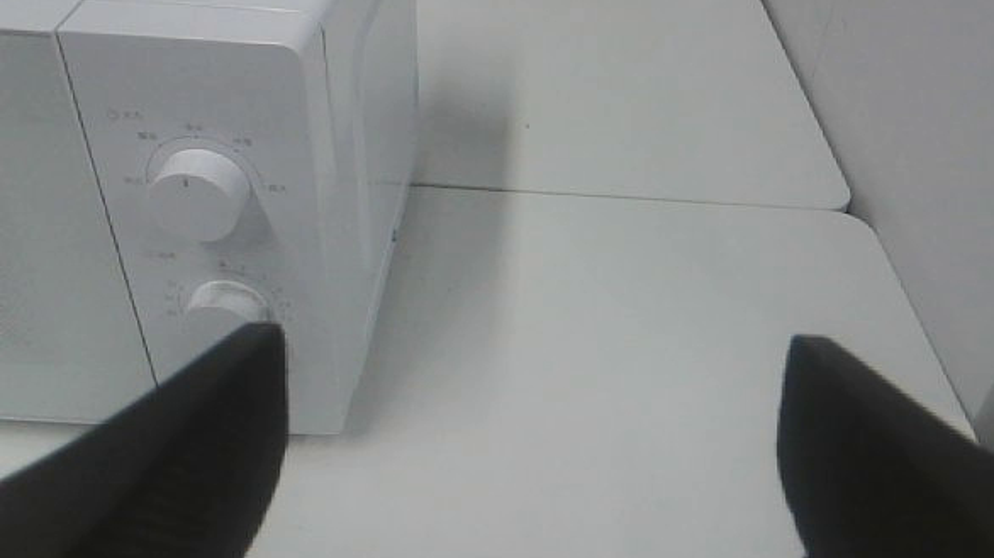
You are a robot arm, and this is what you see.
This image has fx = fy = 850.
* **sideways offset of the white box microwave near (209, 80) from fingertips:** Left by 12 cm.
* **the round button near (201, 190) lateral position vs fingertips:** Left by 13 cm.
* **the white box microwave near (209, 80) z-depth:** 33 cm.
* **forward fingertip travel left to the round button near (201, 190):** 21 cm.
